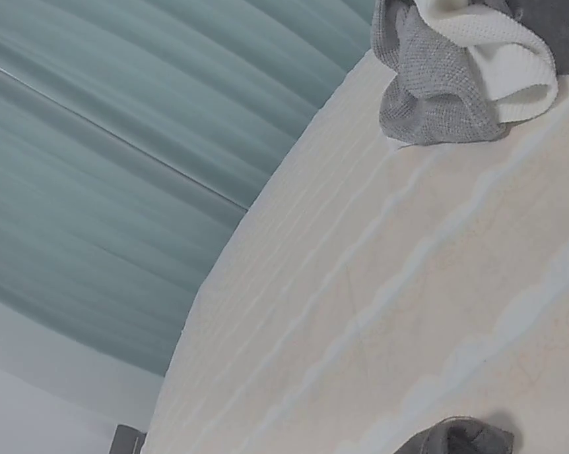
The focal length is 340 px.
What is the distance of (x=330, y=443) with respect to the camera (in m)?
0.161

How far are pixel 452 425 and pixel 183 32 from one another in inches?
64.17

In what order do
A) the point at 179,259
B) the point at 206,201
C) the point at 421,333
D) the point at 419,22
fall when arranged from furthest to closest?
the point at 179,259
the point at 206,201
the point at 419,22
the point at 421,333

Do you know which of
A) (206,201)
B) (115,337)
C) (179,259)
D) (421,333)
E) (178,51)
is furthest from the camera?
(115,337)

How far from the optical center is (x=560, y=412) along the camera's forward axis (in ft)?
0.219

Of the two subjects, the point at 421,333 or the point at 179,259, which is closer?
the point at 421,333

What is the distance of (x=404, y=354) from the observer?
14.7 centimetres

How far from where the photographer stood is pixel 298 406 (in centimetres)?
21.4

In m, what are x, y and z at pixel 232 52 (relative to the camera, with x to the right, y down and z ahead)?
(-0.238, -0.707, 1.405)

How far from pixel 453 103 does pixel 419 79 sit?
0.029 meters

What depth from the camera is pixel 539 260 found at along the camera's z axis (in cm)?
10.5

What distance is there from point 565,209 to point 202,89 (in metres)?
1.571

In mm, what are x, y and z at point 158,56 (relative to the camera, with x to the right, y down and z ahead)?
(-550, -714, 1441)

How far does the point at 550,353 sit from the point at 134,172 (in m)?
1.846

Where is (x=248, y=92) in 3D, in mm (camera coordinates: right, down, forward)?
(-166, -562, 1478)

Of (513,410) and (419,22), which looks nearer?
(513,410)

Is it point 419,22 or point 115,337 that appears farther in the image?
point 115,337

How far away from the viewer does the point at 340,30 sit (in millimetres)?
1304

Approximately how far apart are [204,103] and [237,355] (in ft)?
4.368

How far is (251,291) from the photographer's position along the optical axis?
53.6 cm

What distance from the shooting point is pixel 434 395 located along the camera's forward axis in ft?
0.382

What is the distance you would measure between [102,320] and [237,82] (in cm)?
172.0

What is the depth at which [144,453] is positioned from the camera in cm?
87.6
